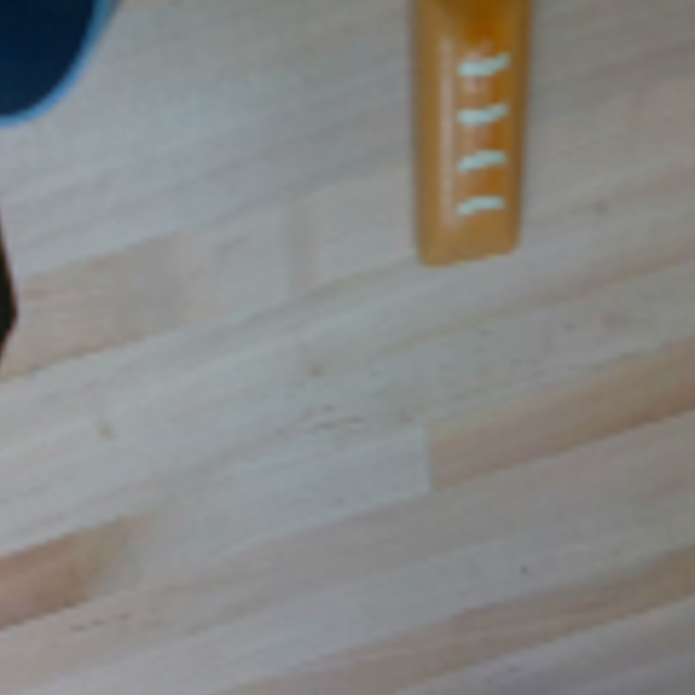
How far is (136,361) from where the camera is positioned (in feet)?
1.179

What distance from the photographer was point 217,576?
1.348ft

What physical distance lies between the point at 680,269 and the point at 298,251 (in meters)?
0.196

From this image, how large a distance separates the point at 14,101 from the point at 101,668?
279 mm

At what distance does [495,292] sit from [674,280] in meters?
0.094

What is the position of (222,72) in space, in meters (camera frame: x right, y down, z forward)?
(-0.054, -0.090, 0.315)

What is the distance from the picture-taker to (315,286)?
0.354m

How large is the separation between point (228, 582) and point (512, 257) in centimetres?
21.0

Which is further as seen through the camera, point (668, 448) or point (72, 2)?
point (668, 448)

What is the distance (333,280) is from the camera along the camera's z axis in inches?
13.92

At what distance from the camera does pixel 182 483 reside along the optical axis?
1.270ft

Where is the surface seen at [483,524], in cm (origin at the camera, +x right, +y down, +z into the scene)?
(7.9, 7.7, 41.6)

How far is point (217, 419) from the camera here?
375mm

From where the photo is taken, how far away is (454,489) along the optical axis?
0.405 m

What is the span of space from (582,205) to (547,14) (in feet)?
0.237

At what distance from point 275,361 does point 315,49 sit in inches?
4.65

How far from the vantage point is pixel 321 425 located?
1.255ft

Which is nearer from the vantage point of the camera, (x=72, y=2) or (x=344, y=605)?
(x=72, y=2)

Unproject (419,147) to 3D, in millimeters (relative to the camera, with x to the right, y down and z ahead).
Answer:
(33, -68, 325)

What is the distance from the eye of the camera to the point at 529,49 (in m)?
0.320
